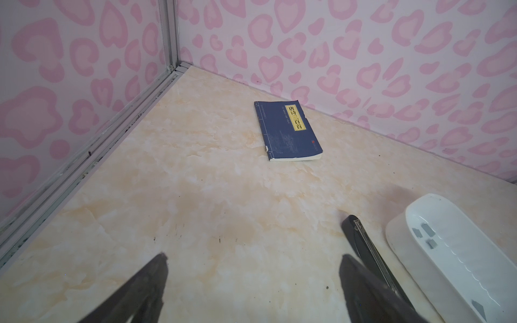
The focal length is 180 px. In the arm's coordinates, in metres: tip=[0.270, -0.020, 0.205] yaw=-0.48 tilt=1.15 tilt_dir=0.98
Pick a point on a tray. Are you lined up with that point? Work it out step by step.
Tray: pixel (397, 232)
Where the gripper would land if lowered straight down: (214, 296)
Error right in the image: about 0.314 m
Error up in the image: about 0.087 m
Image right, in the arm's axes = (cos(yaw), sin(yaw)) = (cos(-0.48), sin(-0.48)) = (0.887, -0.462)
Image up, in the arm's axes = (-sin(yaw), cos(yaw)) = (0.462, 0.887)
Move = error right * image right + error up * image up = 0.314 * (0.887, -0.462) + 0.087 * (0.462, 0.887) = (0.319, -0.068) m
New position = tip + move = (0.270, -0.020) + (0.319, -0.068) = (0.589, -0.088) m
Length of the move = sqrt(0.319^2 + (-0.068)^2) = 0.326 m
Lined up (within 0.02 m)? 0.326 >= 0.02, so no
